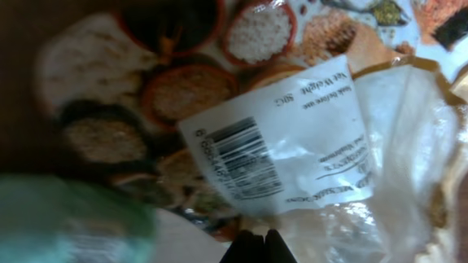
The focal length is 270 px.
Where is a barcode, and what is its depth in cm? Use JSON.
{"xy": [239, 145], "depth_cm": 8.6}
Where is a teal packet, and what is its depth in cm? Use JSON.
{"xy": [78, 231], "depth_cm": 7.9}
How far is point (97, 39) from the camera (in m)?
0.070
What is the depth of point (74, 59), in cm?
7.0
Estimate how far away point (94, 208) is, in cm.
8.3
